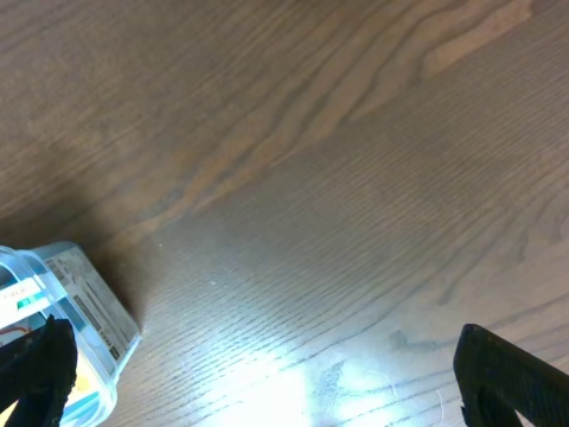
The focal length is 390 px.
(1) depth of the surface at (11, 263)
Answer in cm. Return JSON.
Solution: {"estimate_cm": 24.3}
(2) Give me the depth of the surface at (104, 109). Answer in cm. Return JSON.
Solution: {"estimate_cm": 31.2}
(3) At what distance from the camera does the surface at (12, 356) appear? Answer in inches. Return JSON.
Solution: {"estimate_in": 2.8}
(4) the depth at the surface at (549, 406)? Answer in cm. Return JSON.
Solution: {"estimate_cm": 6.8}
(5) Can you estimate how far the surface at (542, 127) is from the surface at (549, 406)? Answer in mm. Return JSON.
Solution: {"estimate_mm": 331}
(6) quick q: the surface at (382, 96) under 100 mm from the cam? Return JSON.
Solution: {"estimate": false}
